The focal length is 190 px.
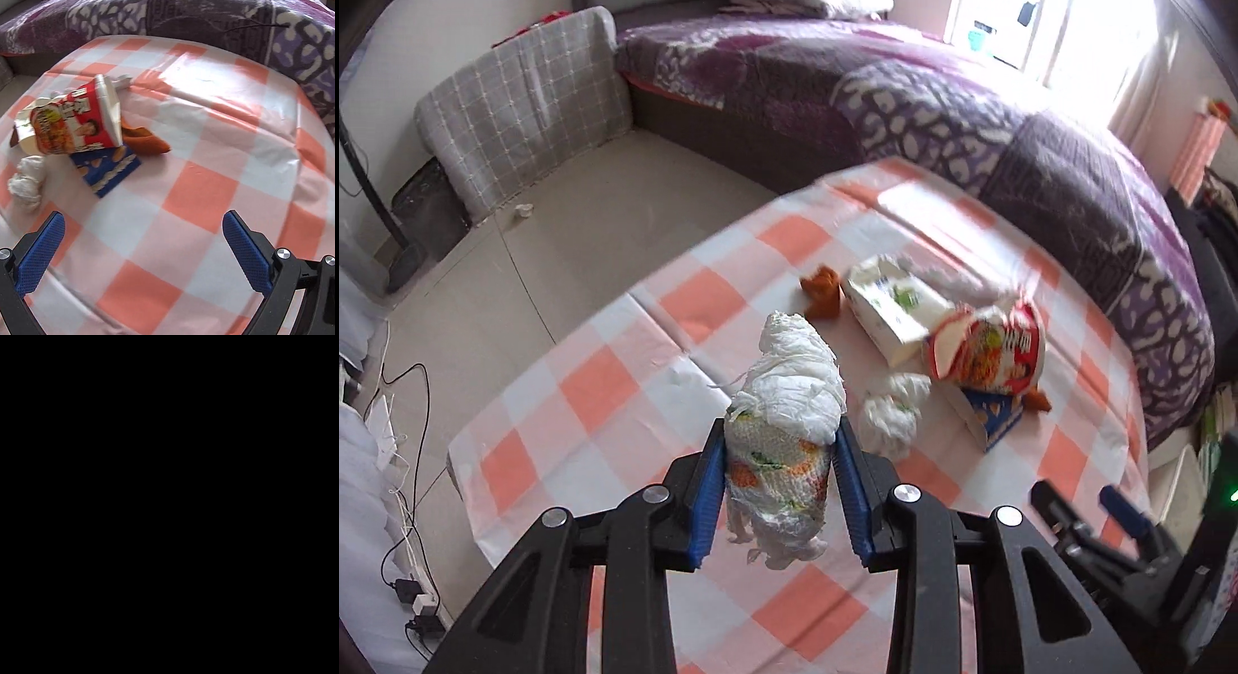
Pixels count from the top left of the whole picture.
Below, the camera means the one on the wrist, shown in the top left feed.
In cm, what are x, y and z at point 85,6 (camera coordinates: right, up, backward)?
(-20.6, 43.6, -35.5)

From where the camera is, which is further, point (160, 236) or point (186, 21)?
point (186, 21)

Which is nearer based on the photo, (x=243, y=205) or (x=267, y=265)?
(x=267, y=265)

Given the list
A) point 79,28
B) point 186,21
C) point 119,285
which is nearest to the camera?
point 119,285

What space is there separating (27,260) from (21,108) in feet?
1.06

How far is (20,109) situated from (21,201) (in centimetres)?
19.8

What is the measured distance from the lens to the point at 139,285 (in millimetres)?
144

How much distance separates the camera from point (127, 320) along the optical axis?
0.13m

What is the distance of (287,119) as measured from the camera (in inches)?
8.12

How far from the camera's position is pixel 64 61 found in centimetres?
32.6

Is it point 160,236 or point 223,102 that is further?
point 223,102

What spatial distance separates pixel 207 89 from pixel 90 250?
0.742 feet

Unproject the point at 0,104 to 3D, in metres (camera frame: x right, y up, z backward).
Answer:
(-0.929, 0.353, -0.752)

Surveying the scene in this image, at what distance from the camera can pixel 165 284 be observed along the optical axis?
14.3cm

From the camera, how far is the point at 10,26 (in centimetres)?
55.3

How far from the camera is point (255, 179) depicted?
176 mm

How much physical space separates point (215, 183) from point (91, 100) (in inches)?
5.41

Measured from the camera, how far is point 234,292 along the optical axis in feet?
0.44

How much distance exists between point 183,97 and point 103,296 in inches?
9.00

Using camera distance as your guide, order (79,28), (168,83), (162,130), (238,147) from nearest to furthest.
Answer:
(238,147), (162,130), (168,83), (79,28)

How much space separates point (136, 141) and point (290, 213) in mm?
168

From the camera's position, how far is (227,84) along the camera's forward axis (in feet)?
0.78

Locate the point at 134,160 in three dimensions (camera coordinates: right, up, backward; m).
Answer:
(-0.033, 0.007, -0.195)
